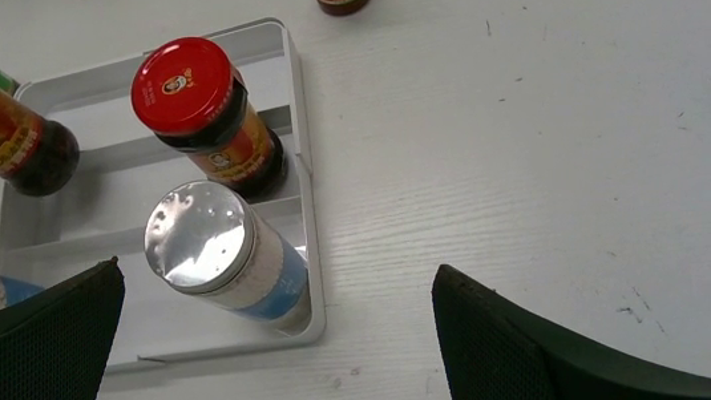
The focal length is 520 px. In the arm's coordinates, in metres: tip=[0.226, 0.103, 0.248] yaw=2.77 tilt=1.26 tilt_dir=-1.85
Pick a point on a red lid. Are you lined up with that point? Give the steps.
Red lid: pixel (184, 81)
Spot straight below the gripper: (385, 357)
Offset right in the image ≈ -0.093 m
Offset up in the image ≈ 0.147 m
Image right, in the arm's axes = (cos(yaw), sin(yaw)) = (cos(2.77), sin(2.77)) = (-0.932, 0.363)
Image up, in the arm's axes = (-sin(yaw), cos(yaw)) = (-0.363, -0.932)
Move = offset right × image right + offset up × image up = -0.093 × (-0.932, 0.363) + 0.147 × (-0.363, -0.932) = (0.033, -0.171) m
Target = tip + move = (0.226, 0.103) + (0.033, -0.171) = (0.259, -0.068) m
Distance to move = √(0.033² + (-0.171)²) = 0.174 m
Lined up (within 0.02 m)? 0.174 ≥ 0.02, so no
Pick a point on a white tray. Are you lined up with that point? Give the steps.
White tray: pixel (53, 237)
Spot straight below the gripper: (385, 357)
Offset right in the image ≈ -0.292 m
Offset up in the image ≈ 0.110 m
Image right, in the arm's axes = (cos(yaw), sin(yaw)) = (cos(2.77), sin(2.77)) = (-0.932, 0.363)
Image up, in the arm's axes = (-sin(yaw), cos(yaw)) = (-0.363, -0.932)
Move = offset right × image right + offset up × image up = -0.292 × (-0.932, 0.363) + 0.110 × (-0.363, -0.932) = (0.232, -0.209) m
Target = tip + move = (0.226, 0.103) + (0.232, -0.209) = (0.458, -0.106) m
Distance to move = √(0.232² + (-0.209)²) = 0.312 m
Lined up (within 0.02 m)? 0.312 ≥ 0.02, so no
